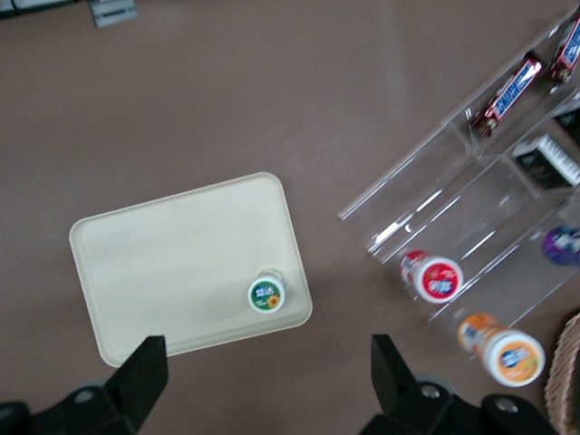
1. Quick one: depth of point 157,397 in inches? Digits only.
5.0
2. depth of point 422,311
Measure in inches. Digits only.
23.2
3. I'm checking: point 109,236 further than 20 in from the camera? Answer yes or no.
Yes
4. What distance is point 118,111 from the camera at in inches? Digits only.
23.6
